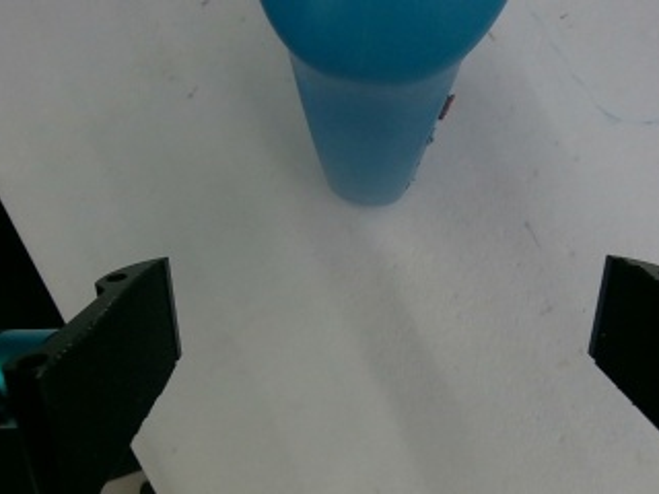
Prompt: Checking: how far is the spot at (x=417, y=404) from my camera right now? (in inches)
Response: It's about 9.0 inches away.

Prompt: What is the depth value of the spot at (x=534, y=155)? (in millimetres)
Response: The camera is 229 millimetres from the spot at (x=534, y=155).

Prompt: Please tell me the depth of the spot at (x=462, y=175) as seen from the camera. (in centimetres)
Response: 23.1 centimetres.

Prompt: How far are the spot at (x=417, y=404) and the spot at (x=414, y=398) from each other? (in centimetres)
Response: About 0.3 centimetres, straight-line.

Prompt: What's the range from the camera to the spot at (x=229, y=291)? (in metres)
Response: 0.238 metres or so.

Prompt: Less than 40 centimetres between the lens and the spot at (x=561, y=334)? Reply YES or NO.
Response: YES

